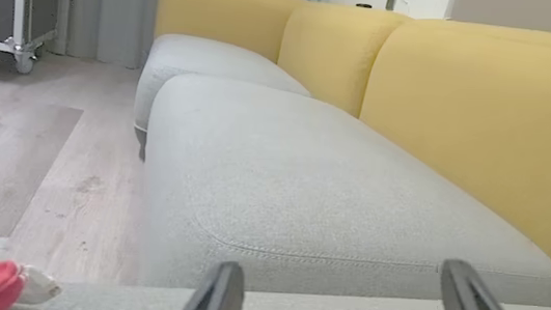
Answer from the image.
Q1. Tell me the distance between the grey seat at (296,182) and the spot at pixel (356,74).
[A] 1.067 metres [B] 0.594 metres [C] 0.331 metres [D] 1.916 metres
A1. A

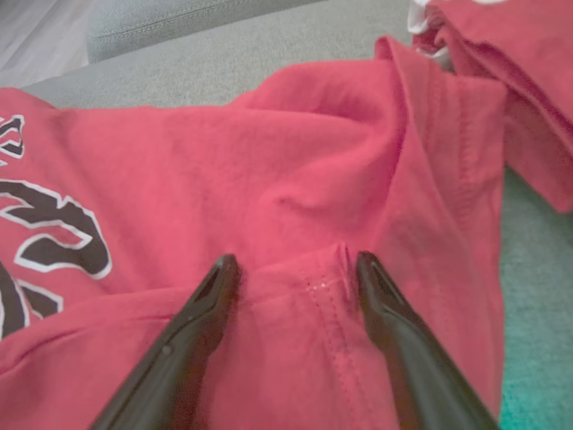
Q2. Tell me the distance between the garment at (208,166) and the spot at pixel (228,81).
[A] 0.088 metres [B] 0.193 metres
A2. A

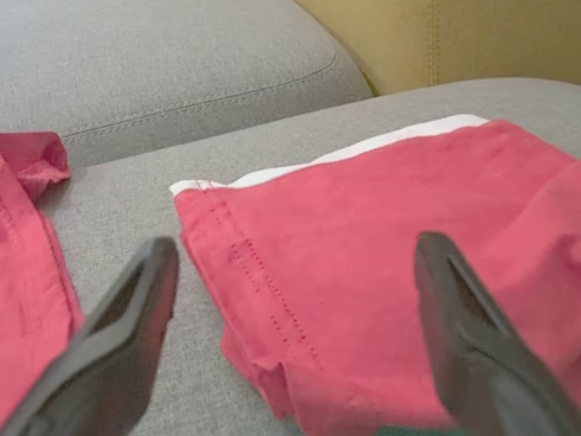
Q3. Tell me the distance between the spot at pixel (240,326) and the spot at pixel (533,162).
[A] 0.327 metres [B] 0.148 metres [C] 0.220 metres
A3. B

